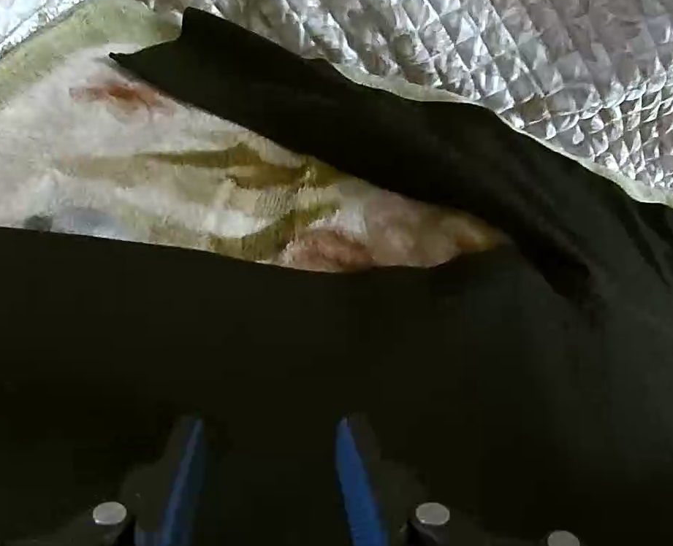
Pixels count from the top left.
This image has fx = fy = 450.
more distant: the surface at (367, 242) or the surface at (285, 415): The surface at (367, 242)
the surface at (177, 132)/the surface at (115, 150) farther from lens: The surface at (177, 132)
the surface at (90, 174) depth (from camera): 7.5 inches
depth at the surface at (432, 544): 2.7 inches
